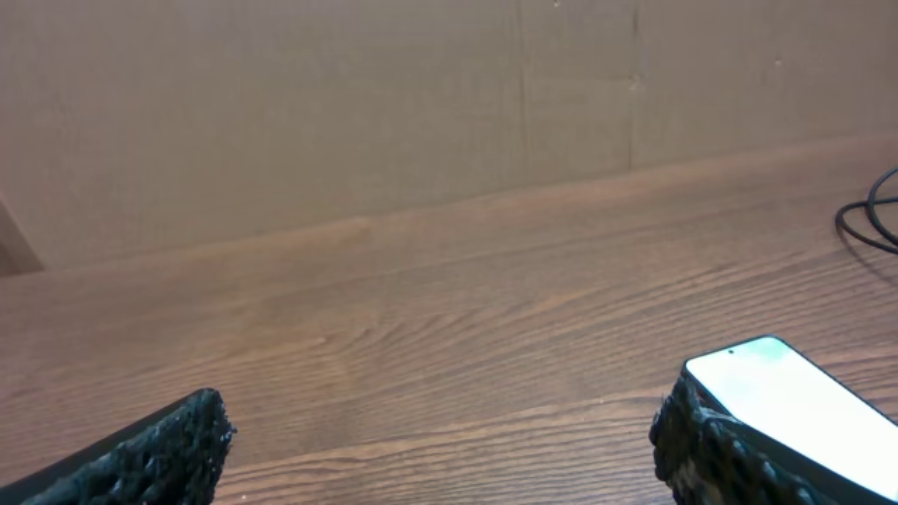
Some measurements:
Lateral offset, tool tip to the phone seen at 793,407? Right by 20.4 centimeters.
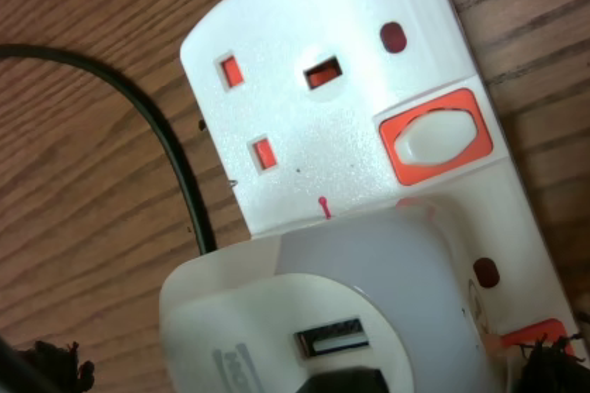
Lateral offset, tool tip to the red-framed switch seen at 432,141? Right by 2.9 centimeters.
